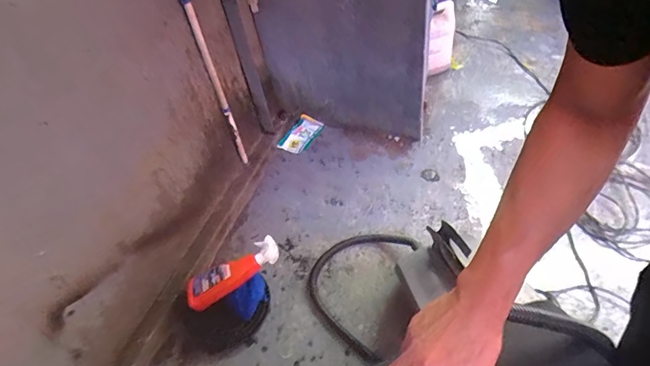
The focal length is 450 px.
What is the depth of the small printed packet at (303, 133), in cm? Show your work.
Opposite edges: (314, 119), (287, 151)
Real span ≈ 17.2 cm
Apparent span = √((314 - 287)² + (151 - 119)²) = 42 px
Depth = focal length · real span / apparent span = 450 · 17.2 / 42 = 184.3 cm
